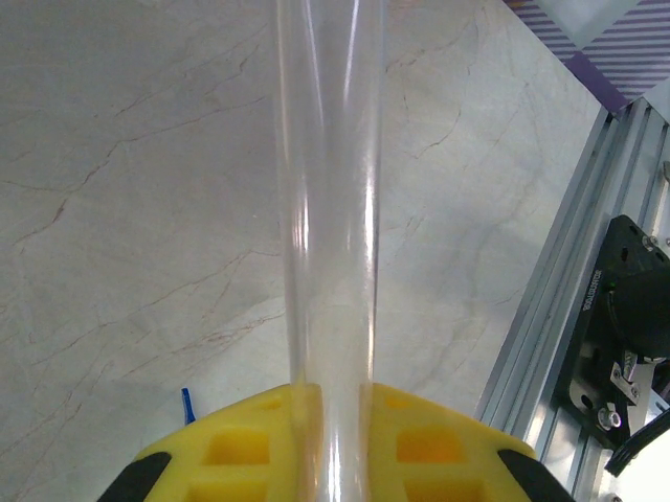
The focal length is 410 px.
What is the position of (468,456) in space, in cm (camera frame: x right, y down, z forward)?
(2.2, 3.2, 6.3)

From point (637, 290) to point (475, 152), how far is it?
15.2cm

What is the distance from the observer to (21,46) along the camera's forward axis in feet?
0.667

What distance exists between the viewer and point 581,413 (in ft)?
0.873

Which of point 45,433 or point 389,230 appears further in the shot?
point 389,230

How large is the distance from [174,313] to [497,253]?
0.726 feet

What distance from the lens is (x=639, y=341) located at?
288 mm

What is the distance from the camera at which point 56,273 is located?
0.581 feet

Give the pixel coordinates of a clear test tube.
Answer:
(327, 209)

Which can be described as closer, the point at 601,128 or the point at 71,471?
the point at 71,471

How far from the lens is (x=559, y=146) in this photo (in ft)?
1.229

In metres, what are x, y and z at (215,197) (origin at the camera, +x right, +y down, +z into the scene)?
(-0.061, -0.030, 0.220)

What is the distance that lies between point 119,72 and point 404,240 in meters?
0.189

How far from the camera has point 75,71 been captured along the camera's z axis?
210mm

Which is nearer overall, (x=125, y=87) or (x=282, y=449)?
(x=282, y=449)

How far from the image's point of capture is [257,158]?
238 mm

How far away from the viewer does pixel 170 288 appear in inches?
7.67

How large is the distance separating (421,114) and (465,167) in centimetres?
5.2
